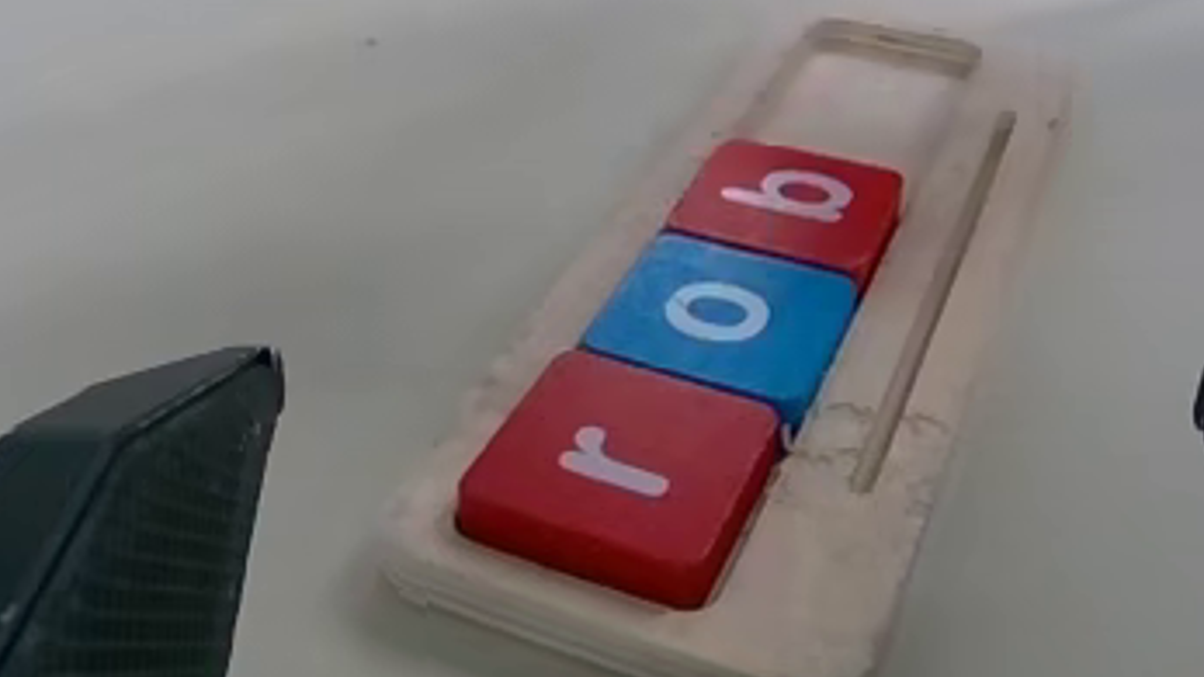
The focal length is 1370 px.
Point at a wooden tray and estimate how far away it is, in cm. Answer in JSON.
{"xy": [782, 650], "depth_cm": 13.8}
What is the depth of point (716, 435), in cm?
15.7
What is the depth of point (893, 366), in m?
0.17
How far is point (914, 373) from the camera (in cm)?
17.4
